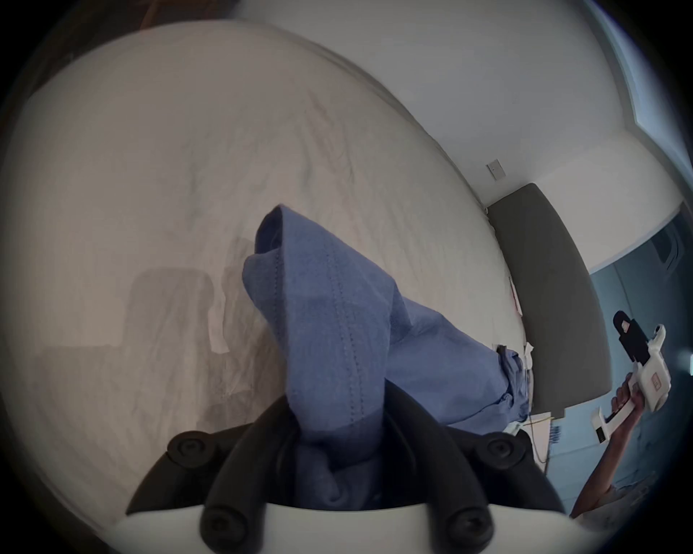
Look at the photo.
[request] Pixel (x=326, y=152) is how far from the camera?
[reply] 21.4 cm or so.
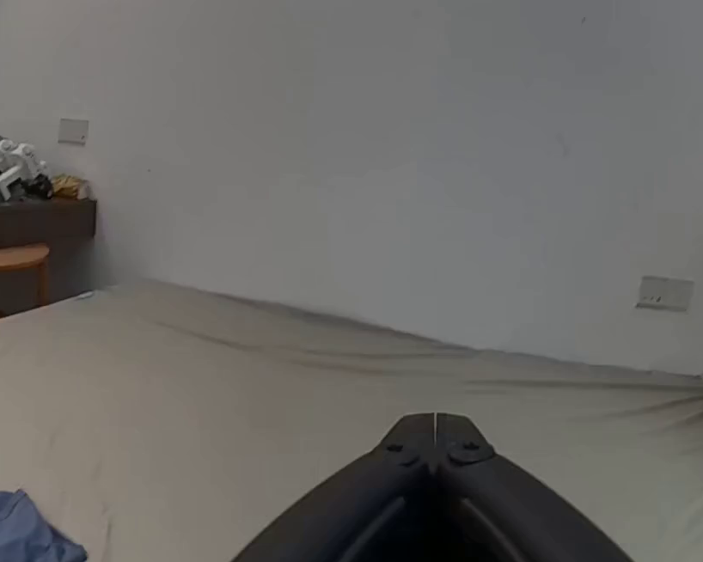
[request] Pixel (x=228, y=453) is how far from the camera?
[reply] 81.4 cm or so.
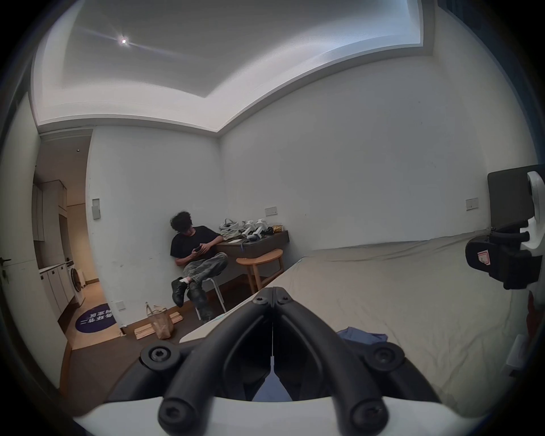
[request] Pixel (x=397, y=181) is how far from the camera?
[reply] 111.3 cm or so.
